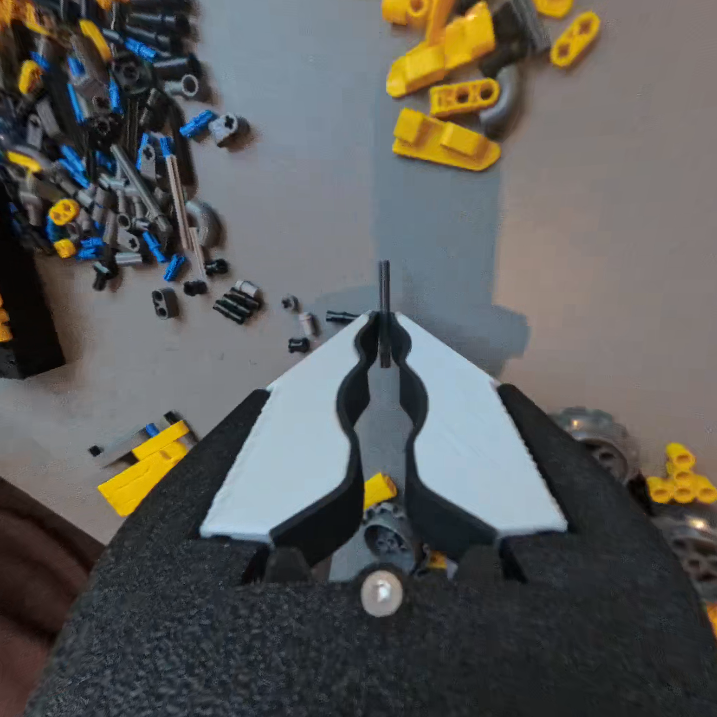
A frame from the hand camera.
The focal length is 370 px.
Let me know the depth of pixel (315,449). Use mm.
80 mm

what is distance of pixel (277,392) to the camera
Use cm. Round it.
10 cm

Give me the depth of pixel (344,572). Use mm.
228 mm

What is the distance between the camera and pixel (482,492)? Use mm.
69 mm

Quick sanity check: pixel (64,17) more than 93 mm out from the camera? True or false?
True

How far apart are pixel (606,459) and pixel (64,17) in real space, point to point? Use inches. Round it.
11 in

